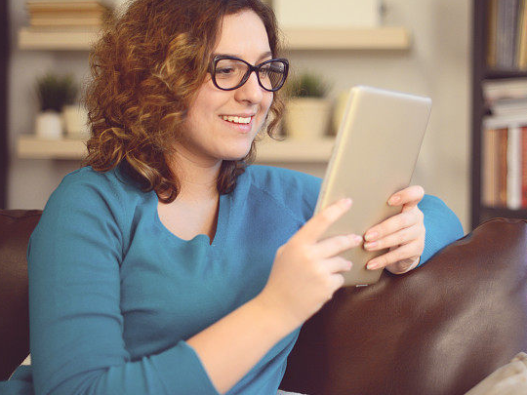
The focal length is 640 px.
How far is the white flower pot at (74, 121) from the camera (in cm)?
243.2
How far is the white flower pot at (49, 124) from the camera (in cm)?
243.2
